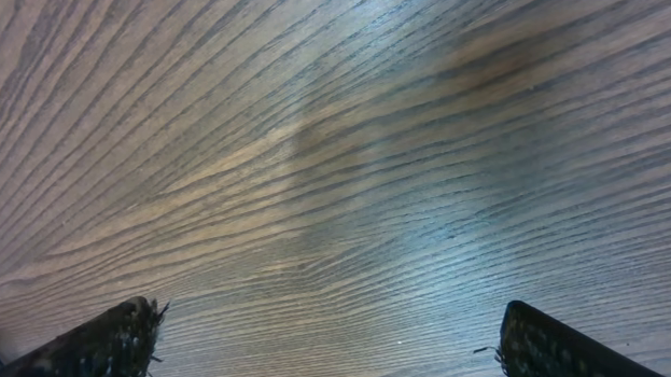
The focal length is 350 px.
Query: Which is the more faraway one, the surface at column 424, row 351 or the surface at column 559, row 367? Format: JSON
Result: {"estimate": "surface at column 424, row 351"}
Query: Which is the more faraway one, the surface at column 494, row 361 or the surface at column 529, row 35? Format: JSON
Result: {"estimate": "surface at column 494, row 361"}
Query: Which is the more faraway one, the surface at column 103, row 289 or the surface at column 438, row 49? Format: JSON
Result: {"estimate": "surface at column 103, row 289"}
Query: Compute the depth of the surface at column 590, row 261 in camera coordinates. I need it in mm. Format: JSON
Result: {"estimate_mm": 154}
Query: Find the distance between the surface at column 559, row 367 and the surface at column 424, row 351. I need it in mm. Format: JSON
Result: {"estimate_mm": 142}
